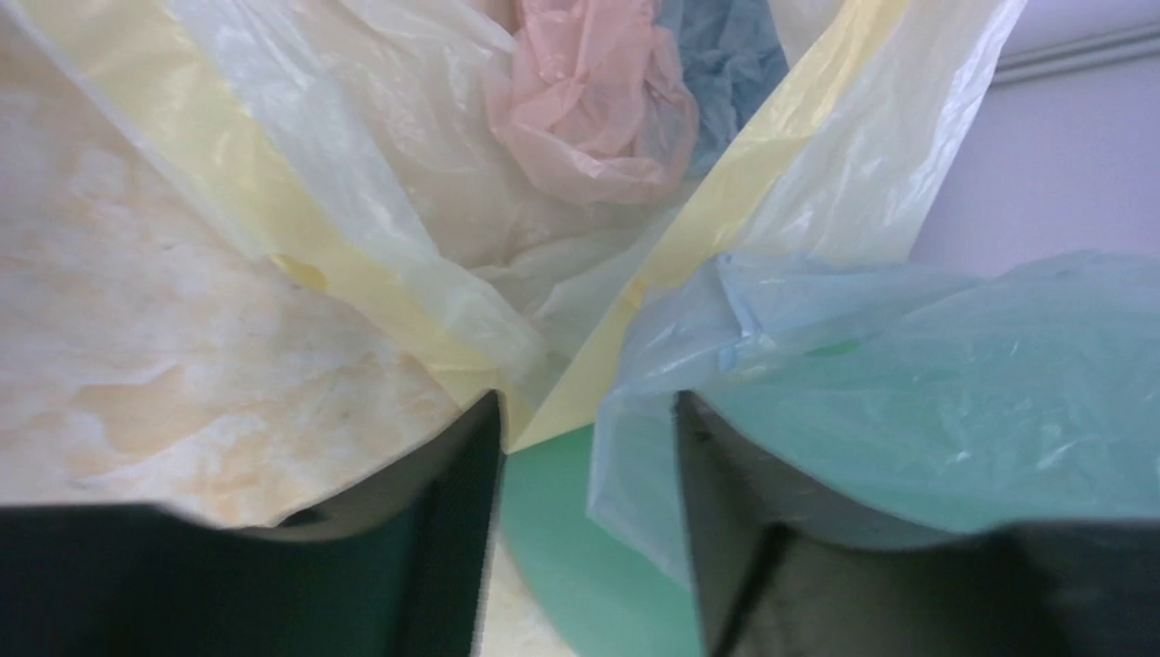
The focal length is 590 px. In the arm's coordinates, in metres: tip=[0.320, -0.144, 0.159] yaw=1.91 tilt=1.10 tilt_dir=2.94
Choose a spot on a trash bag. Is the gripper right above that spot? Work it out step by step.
Trash bag: pixel (948, 389)
Where the gripper would land: (347, 373)
Gap right in the picture: about 0.085 m
Gap up in the picture: about 0.003 m
Picture right, in the arm's axes = (cos(yaw), sin(yaw)) = (cos(1.91), sin(1.91)) = (-0.333, 0.943)
Picture up, in the arm's axes = (-sin(yaw), cos(yaw)) = (-0.943, -0.333)
Move = gap right * picture right + gap up * picture up = 0.085 * (-0.333, 0.943) + 0.003 * (-0.943, -0.333) = (-0.031, 0.079) m
Goal = tip + move = (0.320, -0.144) + (-0.031, 0.079) = (0.289, -0.065) m
Length of the move = sqrt((-0.031)^2 + 0.079^2) = 0.085 m
Lined up (within 0.02 m)? 0.085 >= 0.02, so no
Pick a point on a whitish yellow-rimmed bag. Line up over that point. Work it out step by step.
Whitish yellow-rimmed bag: pixel (235, 82)
Where the gripper would land: (347, 373)
Gap right in the picture: about -0.061 m
Gap up in the picture: about 0.085 m
Picture right, in the arm's axes = (cos(yaw), sin(yaw)) = (cos(1.91), sin(1.91)) = (-0.333, 0.943)
Picture up, in the arm's axes = (-sin(yaw), cos(yaw)) = (-0.943, -0.333)
Move = gap right * picture right + gap up * picture up = -0.061 * (-0.333, 0.943) + 0.085 * (-0.943, -0.333) = (-0.060, -0.086) m
Goal = tip + move = (0.320, -0.144) + (-0.060, -0.086) = (0.260, -0.230) m
Length of the move = sqrt((-0.060)^2 + (-0.086)^2) = 0.105 m
Lined up to begin with (within 0.02 m)? 0.105 >= 0.02, so no
